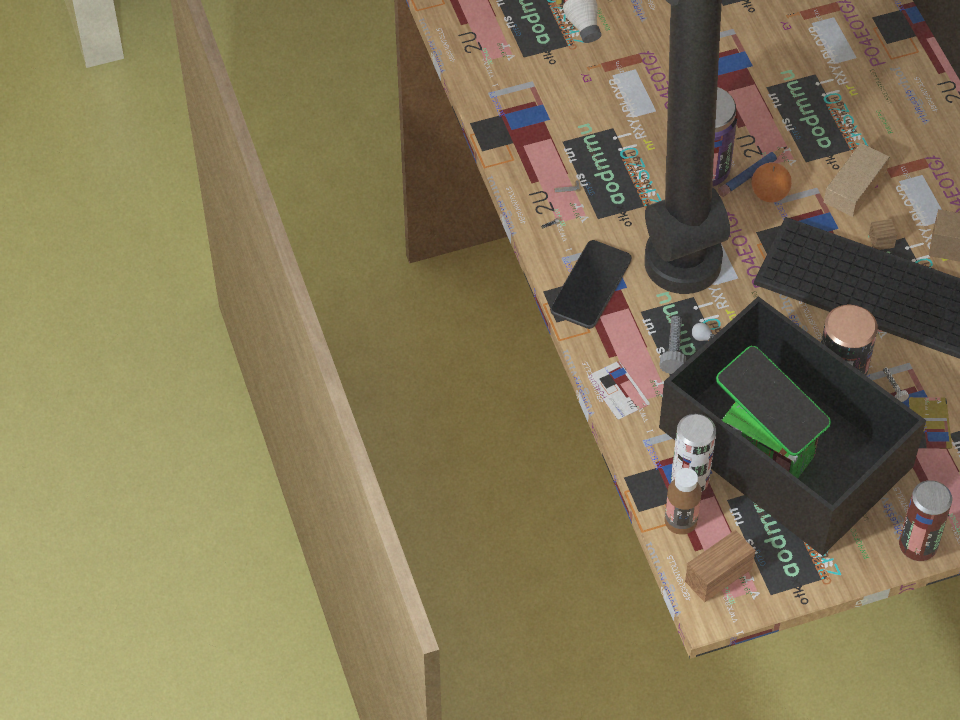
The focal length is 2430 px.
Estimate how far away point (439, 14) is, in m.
3.891
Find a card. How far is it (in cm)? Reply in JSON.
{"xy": [934, 421], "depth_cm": 345.4}
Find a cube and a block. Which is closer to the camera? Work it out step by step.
Cube: pixel (882, 234), depth ≈ 360.3 cm
Block: pixel (720, 566), depth ≈ 326.6 cm
Comparison: 326.6 < 360.3
Closer: block
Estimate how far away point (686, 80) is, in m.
3.260
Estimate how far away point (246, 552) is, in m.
4.213
